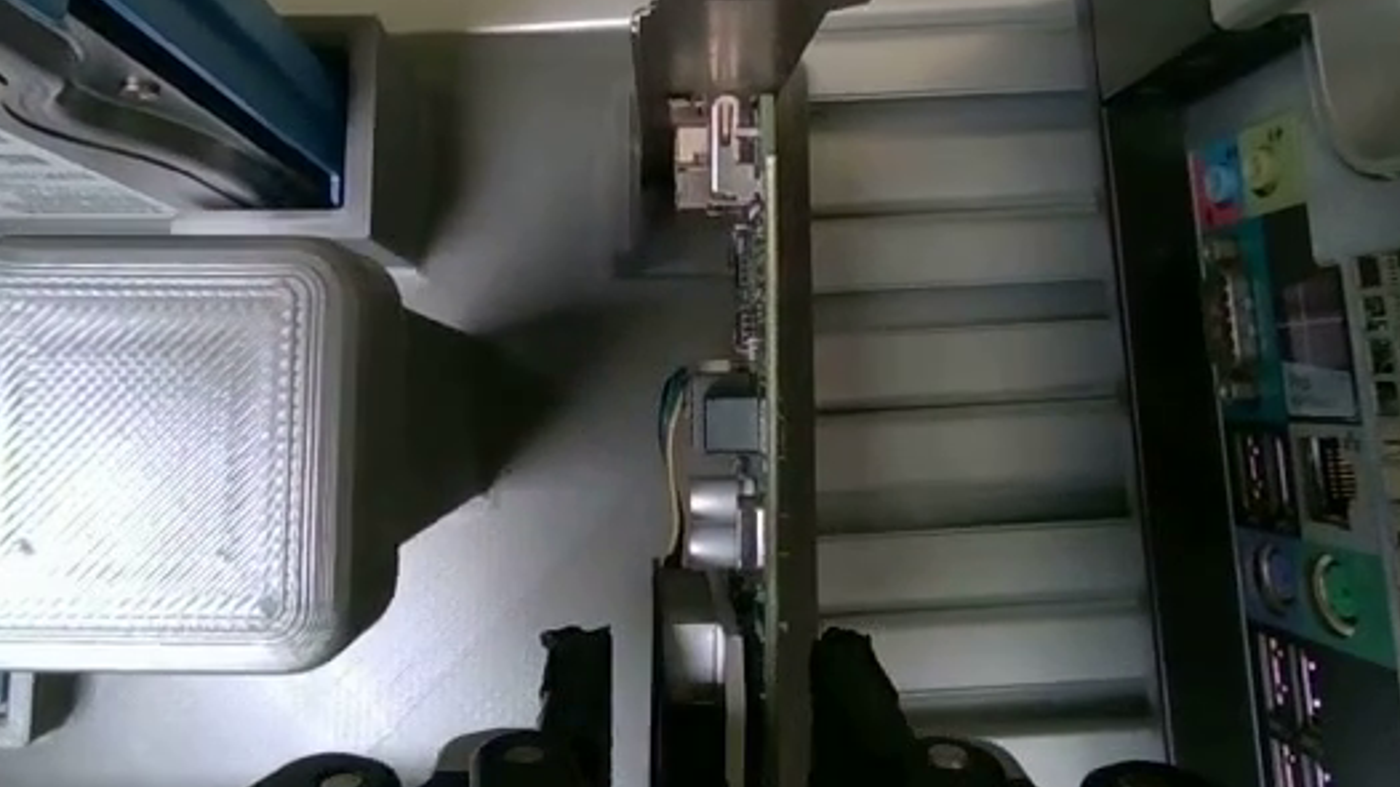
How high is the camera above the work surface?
The camera is 0.210 m above the work surface.

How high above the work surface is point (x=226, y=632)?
Point (x=226, y=632) is 0.142 m above the work surface.

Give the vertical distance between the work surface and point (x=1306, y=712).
Measured up from the work surface, point (x=1306, y=712) is at 0.026 m.

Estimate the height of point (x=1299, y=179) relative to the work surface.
Point (x=1299, y=179) is 0.046 m above the work surface.

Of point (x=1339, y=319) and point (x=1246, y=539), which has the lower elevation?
The one that's lower is point (x=1246, y=539).

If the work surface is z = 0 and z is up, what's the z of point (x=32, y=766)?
Point (x=32, y=766) is 0.000 m above the work surface.

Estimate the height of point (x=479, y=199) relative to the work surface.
Measured up from the work surface, point (x=479, y=199) is at 0.000 m.

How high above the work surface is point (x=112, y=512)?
Measured up from the work surface, point (x=112, y=512) is at 0.143 m.

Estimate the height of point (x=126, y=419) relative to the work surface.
Relative to the work surface, the height of point (x=126, y=419) is 0.143 m.

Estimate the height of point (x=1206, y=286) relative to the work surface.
Relative to the work surface, the height of point (x=1206, y=286) is 0.018 m.

